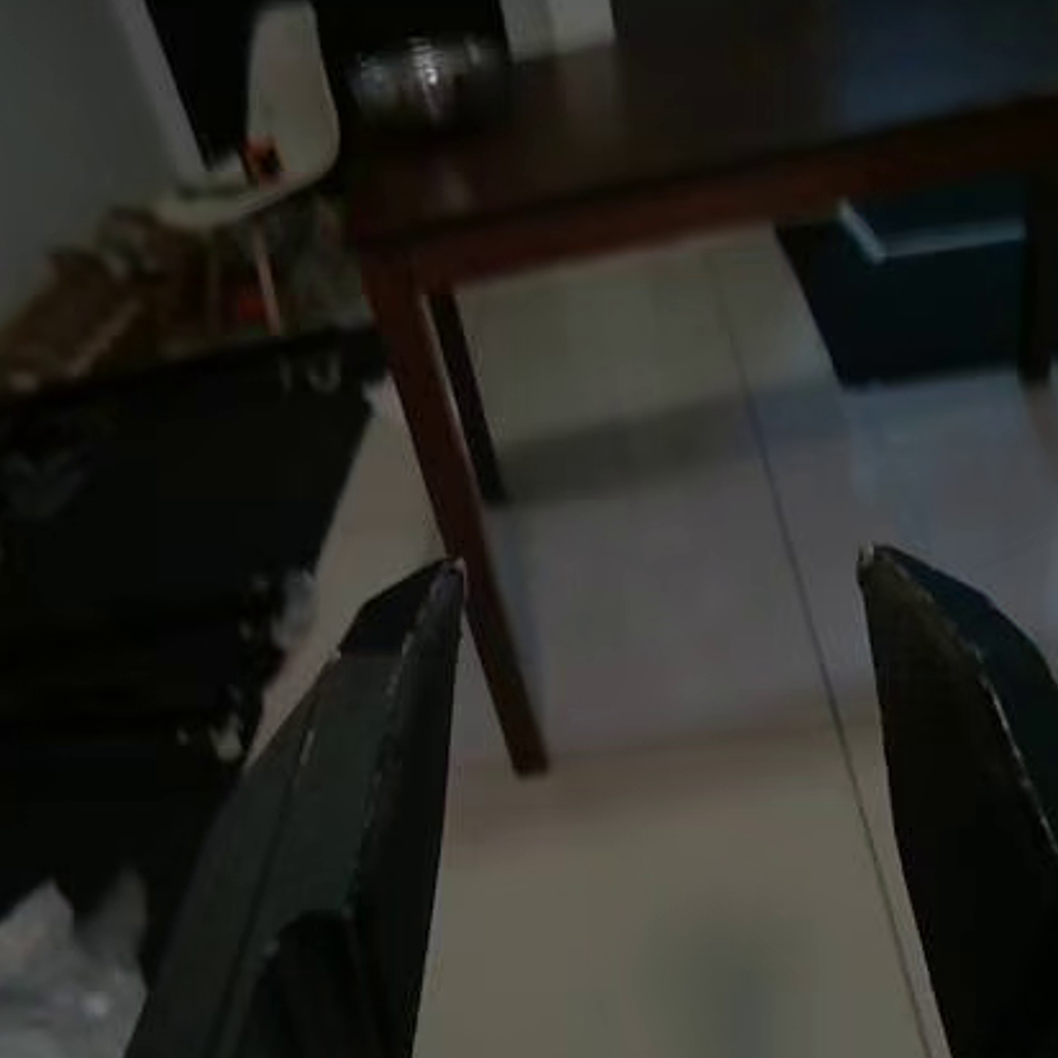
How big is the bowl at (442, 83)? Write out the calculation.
Real span ≈ 15.1 cm
Endpoints: (349, 83), (505, 83)
Apparent span = 505 - 349 = 156 px
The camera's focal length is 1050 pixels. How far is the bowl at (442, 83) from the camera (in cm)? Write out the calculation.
Depth = focal length · real span / apparent span = 1050 · 15.1 / 156 = 101.6 cm
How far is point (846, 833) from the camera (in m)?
0.974
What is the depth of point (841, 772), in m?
1.035
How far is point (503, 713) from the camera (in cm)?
104.1
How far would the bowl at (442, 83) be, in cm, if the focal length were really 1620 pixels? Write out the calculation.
Depth = focal length · real span / apparent span = 1620 · 15.1 / 156 = 156.8 cm
